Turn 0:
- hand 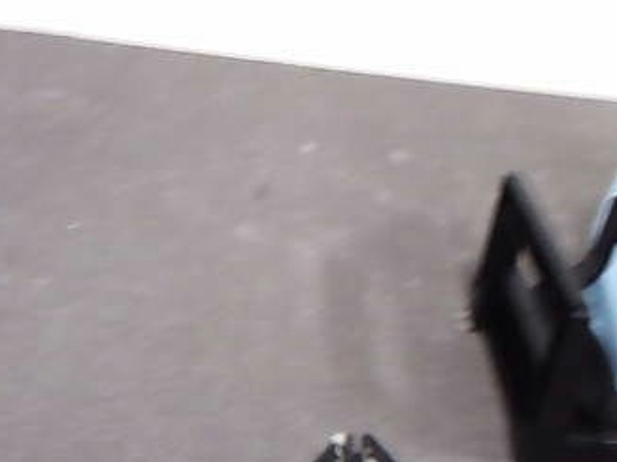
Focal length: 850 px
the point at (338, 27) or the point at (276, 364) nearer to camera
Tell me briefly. The point at (276, 364) sits closer.
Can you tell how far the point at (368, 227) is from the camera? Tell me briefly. Roughly 19.5 inches from the viewpoint.
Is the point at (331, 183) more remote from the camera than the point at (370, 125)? No.
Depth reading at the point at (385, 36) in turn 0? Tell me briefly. Roughly 30.4 inches.
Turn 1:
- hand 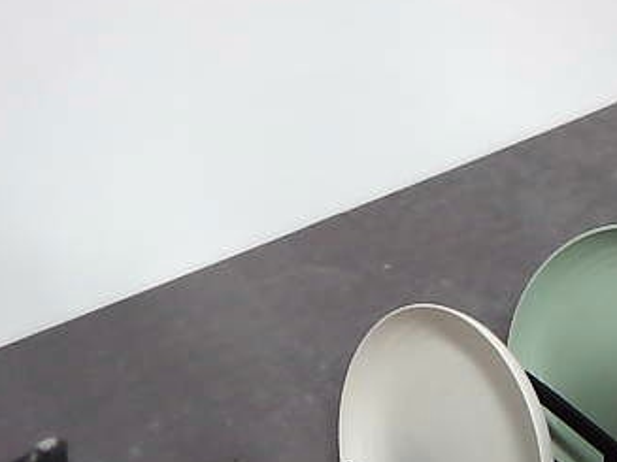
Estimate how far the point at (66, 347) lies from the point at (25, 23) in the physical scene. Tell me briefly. roughly 12.2 inches
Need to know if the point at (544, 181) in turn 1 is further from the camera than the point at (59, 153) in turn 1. Yes.
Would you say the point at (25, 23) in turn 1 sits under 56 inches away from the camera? Yes.
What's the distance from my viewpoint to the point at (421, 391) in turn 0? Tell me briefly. Around 14.2 inches.
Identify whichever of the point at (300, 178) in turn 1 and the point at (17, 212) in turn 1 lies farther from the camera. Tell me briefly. the point at (300, 178) in turn 1
